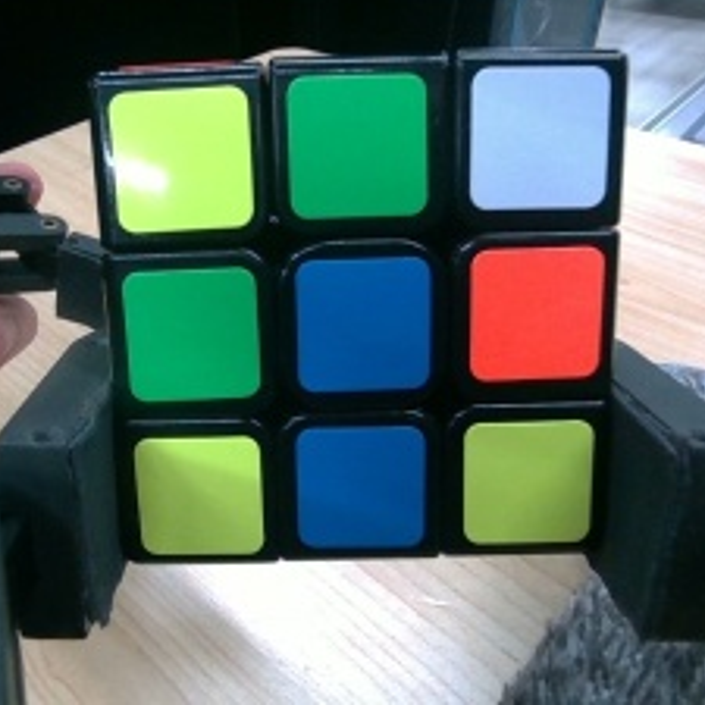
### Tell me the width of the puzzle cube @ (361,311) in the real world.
2.2 in

